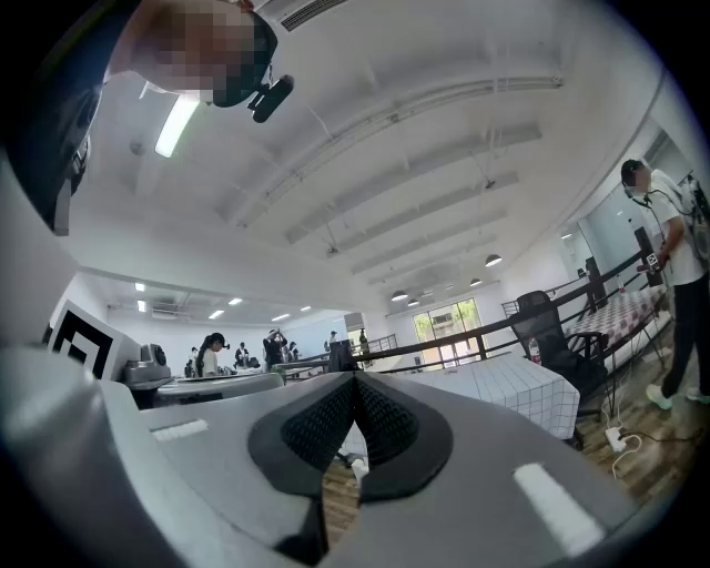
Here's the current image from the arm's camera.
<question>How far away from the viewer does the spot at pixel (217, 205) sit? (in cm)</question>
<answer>205.1 cm</answer>
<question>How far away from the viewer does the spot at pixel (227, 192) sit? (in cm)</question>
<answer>190.6 cm</answer>
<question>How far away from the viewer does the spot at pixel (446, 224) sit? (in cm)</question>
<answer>411.4 cm</answer>
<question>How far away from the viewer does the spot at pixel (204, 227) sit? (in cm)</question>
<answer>201.8 cm</answer>
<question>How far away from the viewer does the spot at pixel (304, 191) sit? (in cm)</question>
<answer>244.5 cm</answer>
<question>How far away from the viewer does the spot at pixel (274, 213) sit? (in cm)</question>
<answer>268.8 cm</answer>
